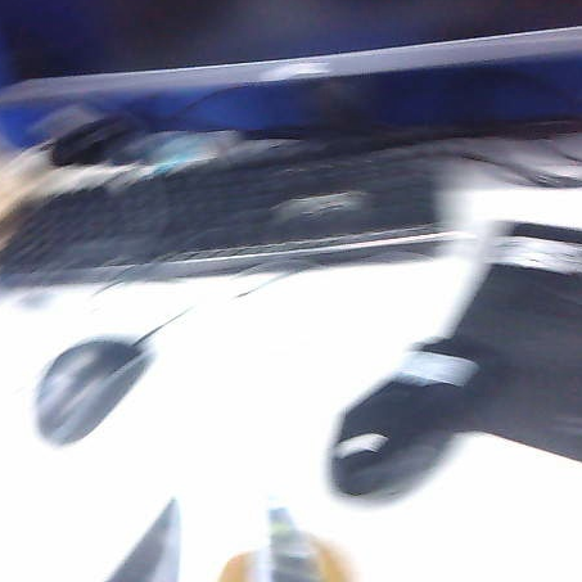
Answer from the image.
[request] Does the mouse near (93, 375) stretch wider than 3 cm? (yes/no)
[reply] yes
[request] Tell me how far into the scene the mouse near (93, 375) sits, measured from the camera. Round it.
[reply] approximately 41 cm
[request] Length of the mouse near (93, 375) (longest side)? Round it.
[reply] approximately 8 cm
